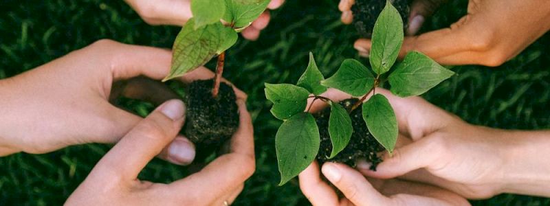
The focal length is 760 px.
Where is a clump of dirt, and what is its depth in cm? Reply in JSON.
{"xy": [355, 143], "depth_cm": 55.6}
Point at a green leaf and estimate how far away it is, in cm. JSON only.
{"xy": [296, 145], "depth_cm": 46.5}
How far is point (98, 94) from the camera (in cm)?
57.9
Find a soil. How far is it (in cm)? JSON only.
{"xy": [210, 115], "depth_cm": 55.8}
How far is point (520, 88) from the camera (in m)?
0.73
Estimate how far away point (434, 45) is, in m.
0.63
